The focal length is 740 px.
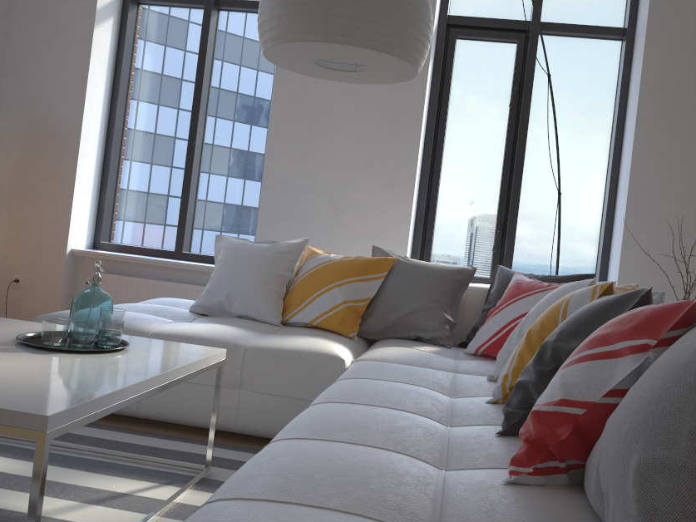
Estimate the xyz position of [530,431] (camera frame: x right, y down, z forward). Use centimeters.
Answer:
(36, 34, 147)

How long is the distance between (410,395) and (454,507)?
2.87 feet

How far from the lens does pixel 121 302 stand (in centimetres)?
504

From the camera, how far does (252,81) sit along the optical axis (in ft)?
17.5

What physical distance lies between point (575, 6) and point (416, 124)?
145 cm

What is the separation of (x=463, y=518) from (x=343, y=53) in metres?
1.57

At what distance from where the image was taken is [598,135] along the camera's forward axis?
16.2 ft

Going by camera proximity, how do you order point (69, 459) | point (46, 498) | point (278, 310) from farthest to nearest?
point (278, 310) > point (69, 459) > point (46, 498)

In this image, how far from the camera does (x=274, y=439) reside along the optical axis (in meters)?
1.68

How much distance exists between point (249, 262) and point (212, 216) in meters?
1.82

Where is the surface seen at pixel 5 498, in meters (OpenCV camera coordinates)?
(-0.98, 0.68, 2.17)

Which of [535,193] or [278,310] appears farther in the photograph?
[535,193]

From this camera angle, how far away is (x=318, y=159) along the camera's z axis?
188 inches

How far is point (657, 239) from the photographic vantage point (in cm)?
443

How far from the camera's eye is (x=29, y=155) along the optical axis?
16.7 ft

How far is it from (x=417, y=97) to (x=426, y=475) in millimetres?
3541

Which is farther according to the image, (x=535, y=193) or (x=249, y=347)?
(x=535, y=193)

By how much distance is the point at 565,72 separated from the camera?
496 centimetres

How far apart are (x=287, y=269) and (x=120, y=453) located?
1.29 meters

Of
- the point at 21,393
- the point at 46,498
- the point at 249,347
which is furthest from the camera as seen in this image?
the point at 249,347

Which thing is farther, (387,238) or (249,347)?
(387,238)

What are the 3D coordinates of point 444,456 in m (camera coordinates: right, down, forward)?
(0.22, 0.44, 1.66)

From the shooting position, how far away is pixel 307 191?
15.7 feet
